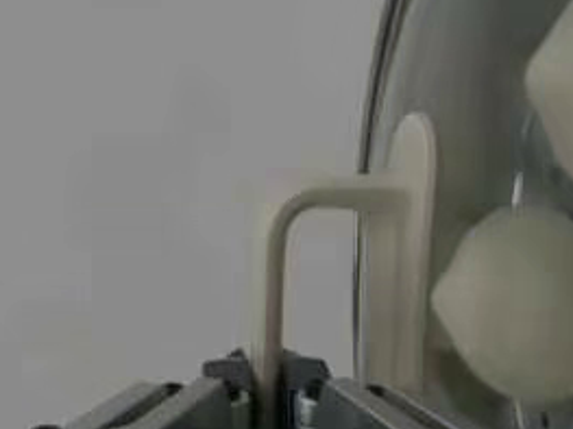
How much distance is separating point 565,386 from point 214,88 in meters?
0.332

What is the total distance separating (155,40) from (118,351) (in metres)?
0.224

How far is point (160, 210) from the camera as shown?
1.678 feet

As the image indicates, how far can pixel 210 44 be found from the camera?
504 mm

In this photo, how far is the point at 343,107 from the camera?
521mm

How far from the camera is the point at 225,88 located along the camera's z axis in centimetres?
50.9

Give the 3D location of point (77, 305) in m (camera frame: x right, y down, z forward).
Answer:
(-0.150, 0.065, 0.506)

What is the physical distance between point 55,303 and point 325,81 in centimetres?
25.1

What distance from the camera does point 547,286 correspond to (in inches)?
9.55

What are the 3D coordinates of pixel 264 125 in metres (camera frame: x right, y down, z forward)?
(-0.017, -0.065, 0.517)

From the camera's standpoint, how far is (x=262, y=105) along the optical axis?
1.689 ft

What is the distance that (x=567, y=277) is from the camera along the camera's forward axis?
24.2cm

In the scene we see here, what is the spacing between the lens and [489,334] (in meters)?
0.253

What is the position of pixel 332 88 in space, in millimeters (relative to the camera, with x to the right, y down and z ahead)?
(32, -92, 519)

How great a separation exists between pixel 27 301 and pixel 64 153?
10.8cm

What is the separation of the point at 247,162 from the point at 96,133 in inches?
4.29

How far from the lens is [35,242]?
1.621ft
